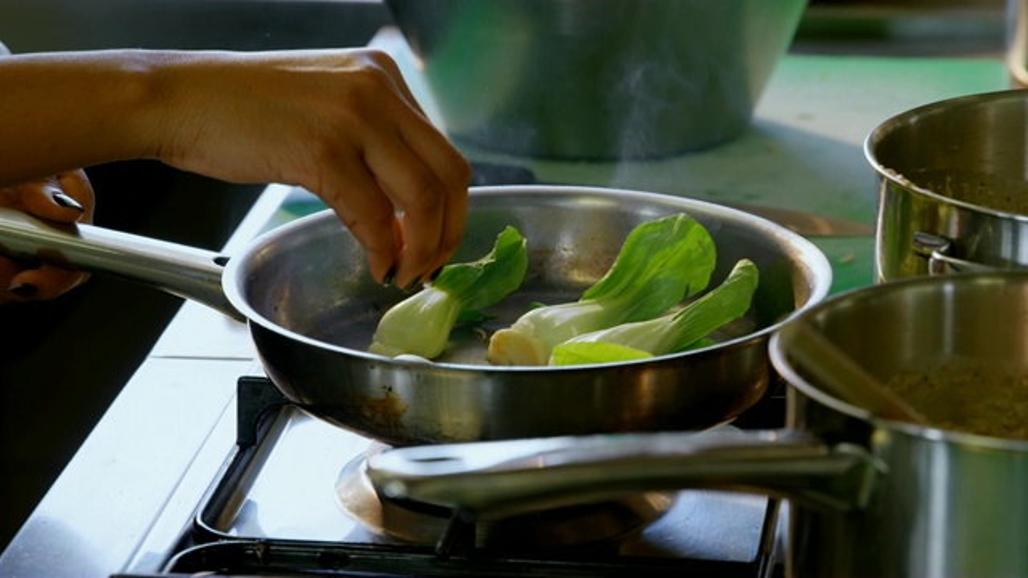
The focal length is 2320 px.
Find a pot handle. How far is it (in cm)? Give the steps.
Location: (624, 471)
Opposite edges: (368, 476), (874, 466)
Size in the image = √((874 − 368)² + (476 − 466)²) = 506 px
True size ≈ 17.1 cm
Distance = focal length × true size ÷ size in the image = 2320 × 17.1 ÷ 506 = 78.4 cm
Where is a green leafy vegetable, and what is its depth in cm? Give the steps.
Location: (619, 293)
Opposite edges: (490, 362), (710, 238)
Size in the image = √((710 − 490)² + (362 − 238)²) = 253 px
True size ≈ 12.2 cm
Distance = focal length × true size ÷ size in the image = 2320 × 12.2 ÷ 253 = 111.9 cm
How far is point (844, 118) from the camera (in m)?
1.646
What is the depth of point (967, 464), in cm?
77.1
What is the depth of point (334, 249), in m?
1.144
